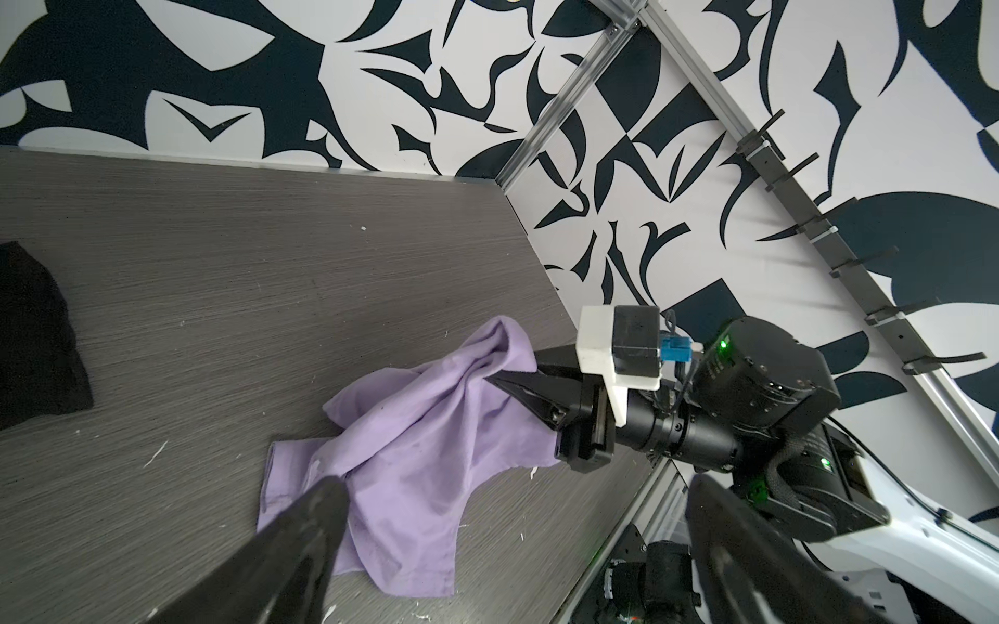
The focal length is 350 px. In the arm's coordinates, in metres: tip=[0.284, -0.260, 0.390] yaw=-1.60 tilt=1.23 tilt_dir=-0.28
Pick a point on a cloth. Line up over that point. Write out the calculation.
Cloth: at (438, 430)
Going straight down, the gripper lands at: (282, 578)
Gap right in the picture ≈ 0.057 m
Gap up in the picture ≈ 0.084 m
Picture right, in the arm's axes = (cos(yaw), sin(yaw)) = (cos(-1.60), sin(-1.60)) = (-0.029, -1.000)
Picture up, in the arm's axes = (-sin(yaw), cos(yaw)) = (1.000, -0.029)
Move = gap right × picture right + gap up × picture up = 0.057 × (-0.029, -1.000) + 0.084 × (1.000, -0.029) = (0.082, -0.059) m
Goal = tip + move = (0.284, -0.260) + (0.082, -0.059) = (0.366, -0.319) m
Length of the move = √(0.082² + (-0.059)²) = 0.101 m
Lined up before moving (within 0.02 m)? 0.101 ≥ 0.02, so no
